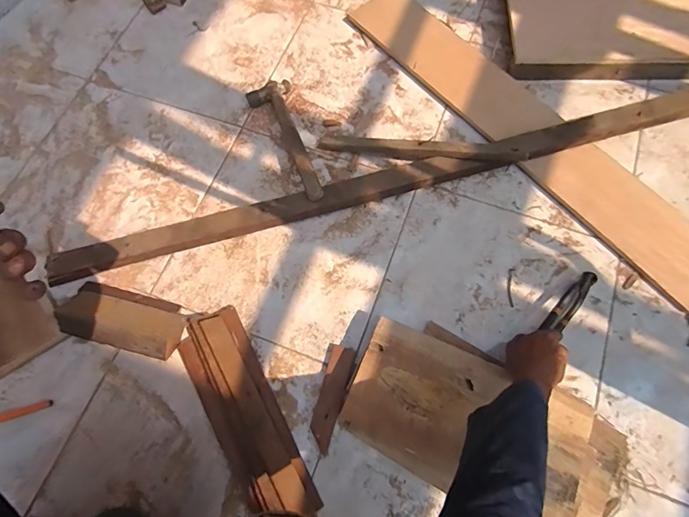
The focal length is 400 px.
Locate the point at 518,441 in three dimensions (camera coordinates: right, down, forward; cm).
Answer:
(18.8, 19.8, 43.4)

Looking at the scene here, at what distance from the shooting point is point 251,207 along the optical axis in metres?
0.763

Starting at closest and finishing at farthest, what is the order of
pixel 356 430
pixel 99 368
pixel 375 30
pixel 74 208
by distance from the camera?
pixel 356 430, pixel 99 368, pixel 74 208, pixel 375 30

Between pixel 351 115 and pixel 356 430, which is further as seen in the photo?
pixel 351 115

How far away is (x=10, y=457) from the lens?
0.666 meters

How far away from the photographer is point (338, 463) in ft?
2.125

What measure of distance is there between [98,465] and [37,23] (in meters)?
1.028

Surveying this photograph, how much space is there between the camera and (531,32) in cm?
86.9

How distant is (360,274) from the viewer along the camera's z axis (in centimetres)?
75.5

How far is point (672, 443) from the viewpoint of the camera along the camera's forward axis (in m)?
0.641

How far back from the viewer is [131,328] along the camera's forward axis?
2.208 ft

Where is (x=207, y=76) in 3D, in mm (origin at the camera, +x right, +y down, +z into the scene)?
(-315, -419, 925)

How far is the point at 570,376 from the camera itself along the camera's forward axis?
0.686 m

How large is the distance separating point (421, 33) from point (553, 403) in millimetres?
817

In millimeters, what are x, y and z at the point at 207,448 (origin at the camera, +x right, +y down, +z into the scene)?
(-226, 313, 662)

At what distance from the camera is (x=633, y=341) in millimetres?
698

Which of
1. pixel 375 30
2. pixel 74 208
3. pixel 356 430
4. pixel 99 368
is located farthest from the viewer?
pixel 375 30

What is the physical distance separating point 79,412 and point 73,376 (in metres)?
0.063

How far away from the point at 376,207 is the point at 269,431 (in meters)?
0.450

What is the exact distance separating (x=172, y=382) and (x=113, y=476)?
165 mm

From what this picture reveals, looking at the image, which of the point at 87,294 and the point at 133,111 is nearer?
the point at 87,294

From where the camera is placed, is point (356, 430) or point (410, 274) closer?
point (356, 430)

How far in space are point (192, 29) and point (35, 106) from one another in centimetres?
39.8
